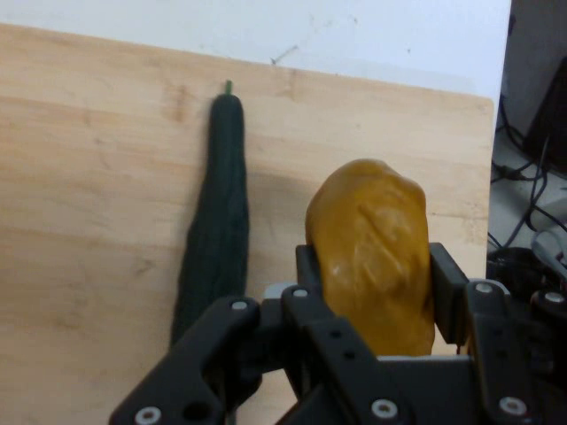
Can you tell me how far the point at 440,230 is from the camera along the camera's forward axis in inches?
12.28

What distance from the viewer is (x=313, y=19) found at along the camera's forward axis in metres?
0.35

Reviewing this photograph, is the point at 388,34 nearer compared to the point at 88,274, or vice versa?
the point at 88,274

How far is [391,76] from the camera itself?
0.35 meters

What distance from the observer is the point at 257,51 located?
0.34 metres

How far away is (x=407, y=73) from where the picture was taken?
1.135 ft

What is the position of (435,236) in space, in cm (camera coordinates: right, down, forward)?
(8.7, 1.5, 31.1)

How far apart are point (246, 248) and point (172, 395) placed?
17.7cm

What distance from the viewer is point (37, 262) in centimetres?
28.5

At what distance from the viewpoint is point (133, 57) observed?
31.6cm

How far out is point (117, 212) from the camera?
0.967ft

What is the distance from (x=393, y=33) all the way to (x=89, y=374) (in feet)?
0.91

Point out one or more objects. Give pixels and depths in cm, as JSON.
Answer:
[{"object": "board", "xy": [89, 177], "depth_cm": 29.8}, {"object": "cucumber", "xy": [221, 221], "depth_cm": 27.8}]

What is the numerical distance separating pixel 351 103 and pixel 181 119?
0.10 m

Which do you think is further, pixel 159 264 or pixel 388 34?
pixel 388 34

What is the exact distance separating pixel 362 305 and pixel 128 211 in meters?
0.17

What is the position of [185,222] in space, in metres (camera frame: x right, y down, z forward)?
(-0.055, 0.006, 0.297)

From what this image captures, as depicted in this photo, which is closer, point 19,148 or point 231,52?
point 19,148
